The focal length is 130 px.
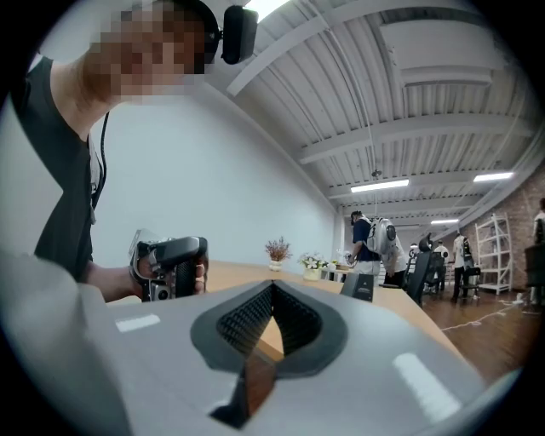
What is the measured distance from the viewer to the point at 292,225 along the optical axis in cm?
241.1

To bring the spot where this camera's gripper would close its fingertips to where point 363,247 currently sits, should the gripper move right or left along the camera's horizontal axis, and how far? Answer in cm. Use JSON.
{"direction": "right", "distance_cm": 114.3}

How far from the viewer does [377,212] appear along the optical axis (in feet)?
12.621

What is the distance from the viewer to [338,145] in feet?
6.263

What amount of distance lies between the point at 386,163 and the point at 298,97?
2319mm

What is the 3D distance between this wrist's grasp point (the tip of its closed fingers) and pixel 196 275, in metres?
0.126

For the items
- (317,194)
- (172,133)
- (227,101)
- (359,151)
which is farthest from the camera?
(317,194)

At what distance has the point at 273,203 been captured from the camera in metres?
2.052

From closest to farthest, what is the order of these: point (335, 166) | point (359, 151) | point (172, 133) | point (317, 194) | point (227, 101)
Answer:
1. point (172, 133)
2. point (227, 101)
3. point (359, 151)
4. point (335, 166)
5. point (317, 194)

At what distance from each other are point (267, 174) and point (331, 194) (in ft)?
8.211

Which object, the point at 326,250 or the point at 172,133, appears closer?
the point at 172,133

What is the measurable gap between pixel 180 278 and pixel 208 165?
57.08 inches

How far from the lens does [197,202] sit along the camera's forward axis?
47.40 inches

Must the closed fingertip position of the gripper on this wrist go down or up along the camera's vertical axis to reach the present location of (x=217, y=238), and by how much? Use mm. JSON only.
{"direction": "down", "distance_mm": 192}

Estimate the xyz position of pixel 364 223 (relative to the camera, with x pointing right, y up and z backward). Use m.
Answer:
(1.183, -0.098, -1.469)

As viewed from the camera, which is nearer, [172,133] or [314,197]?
[172,133]

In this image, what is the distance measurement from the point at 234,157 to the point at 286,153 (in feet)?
3.463

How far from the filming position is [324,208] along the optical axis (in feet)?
12.053

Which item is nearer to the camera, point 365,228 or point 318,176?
point 365,228

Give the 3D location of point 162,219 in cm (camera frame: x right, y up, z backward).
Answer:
(-101.6, -3.0, -95.4)

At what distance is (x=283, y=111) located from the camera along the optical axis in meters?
1.755

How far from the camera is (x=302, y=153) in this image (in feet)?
7.921

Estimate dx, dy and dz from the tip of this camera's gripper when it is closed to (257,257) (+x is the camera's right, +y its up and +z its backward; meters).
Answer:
(-0.223, -0.534, -1.647)

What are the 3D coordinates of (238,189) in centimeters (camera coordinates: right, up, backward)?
(-45.6, 33.7, -158.0)

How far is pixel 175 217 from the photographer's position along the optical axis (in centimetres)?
104.8

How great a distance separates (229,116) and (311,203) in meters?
2.428

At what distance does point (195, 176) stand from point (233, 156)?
584 millimetres
